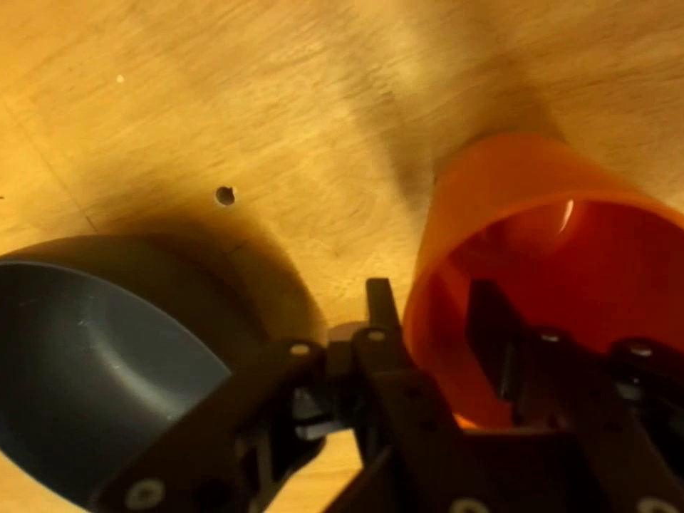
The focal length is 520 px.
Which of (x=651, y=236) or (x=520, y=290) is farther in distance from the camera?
(x=520, y=290)

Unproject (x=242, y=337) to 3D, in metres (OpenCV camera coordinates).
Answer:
(-0.043, 0.035, 0.228)

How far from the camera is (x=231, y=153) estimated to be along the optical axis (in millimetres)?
235

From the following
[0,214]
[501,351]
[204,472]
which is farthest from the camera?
[0,214]

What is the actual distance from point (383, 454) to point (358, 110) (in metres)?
0.154

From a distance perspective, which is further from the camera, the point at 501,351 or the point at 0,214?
the point at 0,214

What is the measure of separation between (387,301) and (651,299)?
0.077 meters

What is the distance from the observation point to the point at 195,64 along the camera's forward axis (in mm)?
218

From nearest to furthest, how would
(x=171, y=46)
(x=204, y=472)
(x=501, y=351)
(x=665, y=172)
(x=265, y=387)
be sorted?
(x=204, y=472) < (x=265, y=387) < (x=501, y=351) < (x=665, y=172) < (x=171, y=46)

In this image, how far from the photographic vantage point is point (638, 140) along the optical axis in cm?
19.1

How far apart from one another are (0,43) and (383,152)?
181 mm

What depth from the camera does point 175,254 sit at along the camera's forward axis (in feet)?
0.813

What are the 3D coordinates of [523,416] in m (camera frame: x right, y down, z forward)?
(0.044, 0.039, 0.126)

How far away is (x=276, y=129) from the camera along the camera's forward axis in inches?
8.82

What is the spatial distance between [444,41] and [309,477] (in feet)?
0.898

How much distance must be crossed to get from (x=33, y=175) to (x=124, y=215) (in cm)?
5.2

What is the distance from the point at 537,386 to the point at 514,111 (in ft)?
0.393

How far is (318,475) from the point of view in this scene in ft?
1.104

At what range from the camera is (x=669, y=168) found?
19.3 cm

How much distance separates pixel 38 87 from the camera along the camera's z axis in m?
0.243

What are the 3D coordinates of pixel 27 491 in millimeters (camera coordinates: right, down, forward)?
(-275, 205, 455)

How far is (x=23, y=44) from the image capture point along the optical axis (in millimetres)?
234

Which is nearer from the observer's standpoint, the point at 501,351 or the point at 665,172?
the point at 501,351
